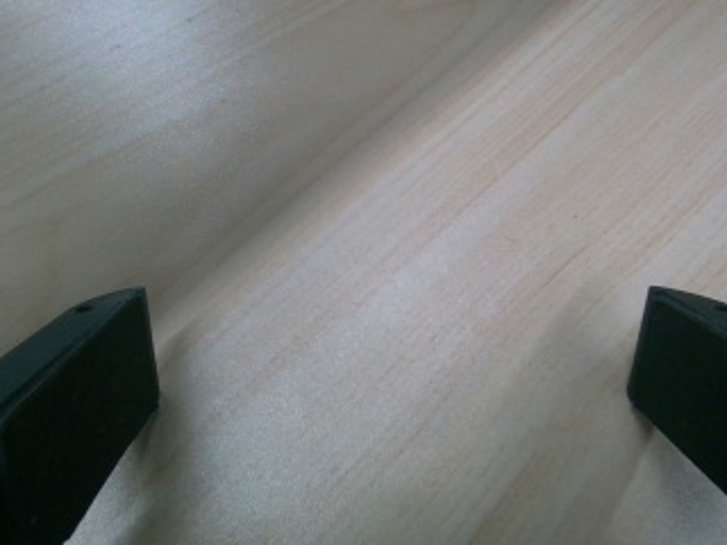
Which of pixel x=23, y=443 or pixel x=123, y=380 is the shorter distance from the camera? Pixel x=23, y=443, by the look of it.
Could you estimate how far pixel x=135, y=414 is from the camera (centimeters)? Roughly 8.4 centimetres.
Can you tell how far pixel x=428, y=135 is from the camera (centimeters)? Looks like 15.3 centimetres.
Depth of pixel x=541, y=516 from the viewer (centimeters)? Approximately 11.1 centimetres.
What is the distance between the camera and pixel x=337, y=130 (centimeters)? It's roughly 14.8 centimetres from the lens.
